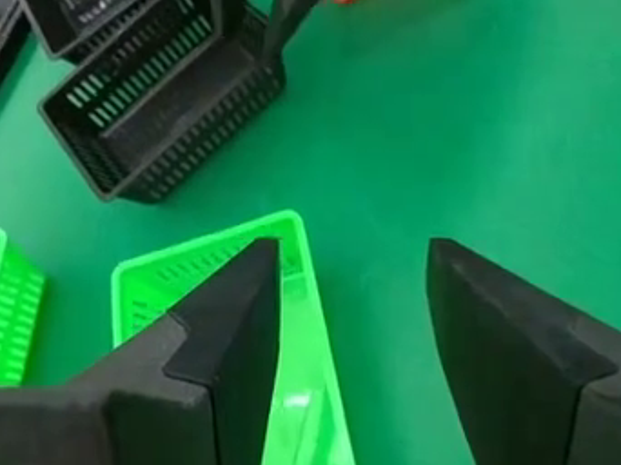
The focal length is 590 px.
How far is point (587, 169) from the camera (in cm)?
33.6
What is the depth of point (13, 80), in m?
0.532
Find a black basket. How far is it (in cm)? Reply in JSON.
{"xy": [166, 93], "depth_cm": 46.1}
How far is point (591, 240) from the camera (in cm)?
31.9
